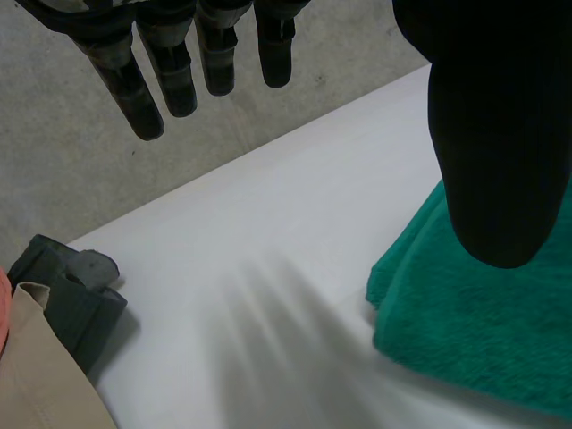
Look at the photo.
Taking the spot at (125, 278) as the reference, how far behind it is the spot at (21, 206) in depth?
0.205 m
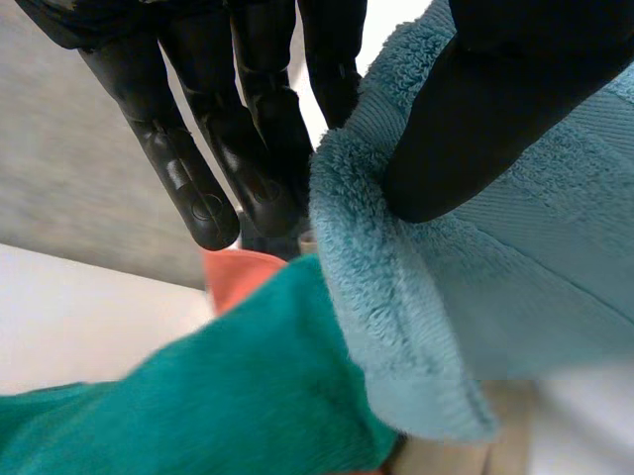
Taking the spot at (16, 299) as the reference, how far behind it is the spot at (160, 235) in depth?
0.168 m
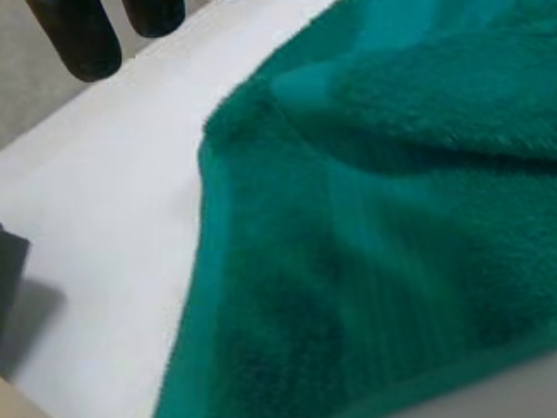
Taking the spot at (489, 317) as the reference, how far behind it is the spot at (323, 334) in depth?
0.033 m
